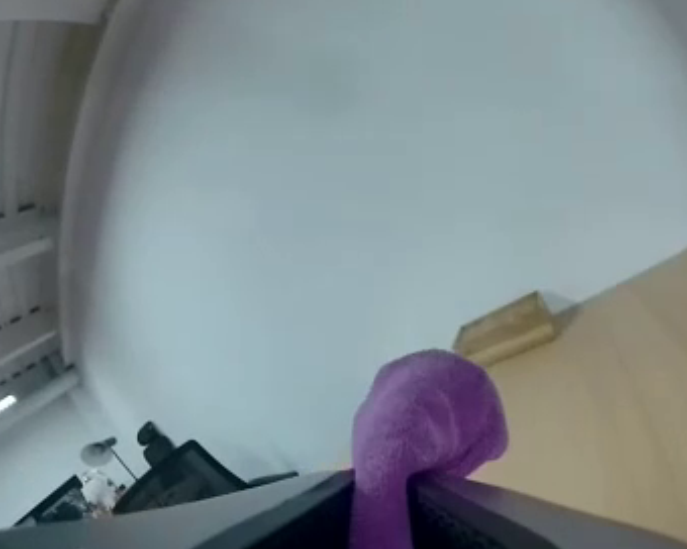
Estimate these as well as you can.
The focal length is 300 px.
Determine the distance from the surface at column 197, row 261 to the surface at column 326, row 146. Use a full sentence. Answer: The real-world distance between the surface at column 197, row 261 and the surface at column 326, row 146 is approximately 29.2 inches.
The surface at column 572, row 352 from the surface at column 429, row 249, distance? Use a full sentence. Answer: Measured point to point, the surface at column 572, row 352 and the surface at column 429, row 249 are 16.3 inches apart.
Relative to the surface at column 550, row 517, how far back does the surface at column 326, row 146 sit? Use a full sentence. Answer: In this image, the surface at column 326, row 146 is behind the surface at column 550, row 517 by roughly 29.6 inches.
Are the camera and the surface at column 360, row 204 less than 79 inches apart? Answer: Yes.
